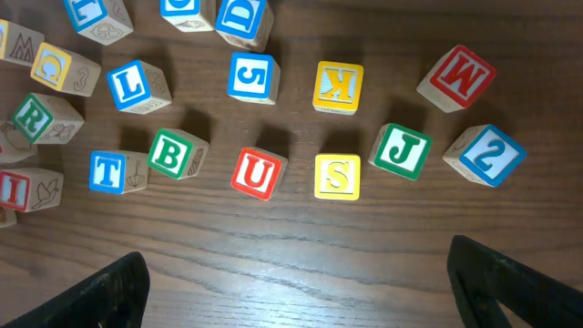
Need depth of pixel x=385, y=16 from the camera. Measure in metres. 0.217 metres
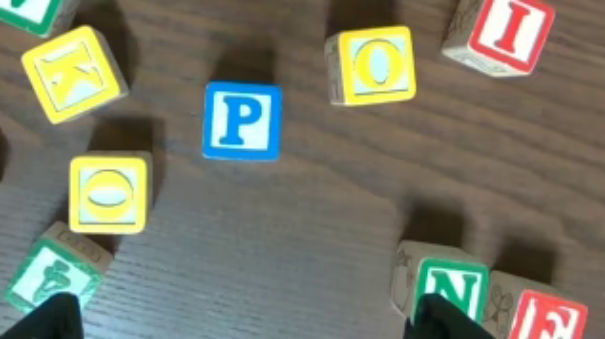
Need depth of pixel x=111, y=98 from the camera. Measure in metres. 0.234 metres
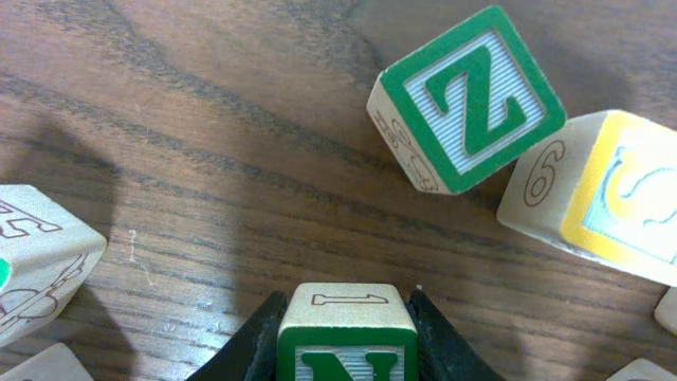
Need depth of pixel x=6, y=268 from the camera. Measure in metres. 0.071 metres
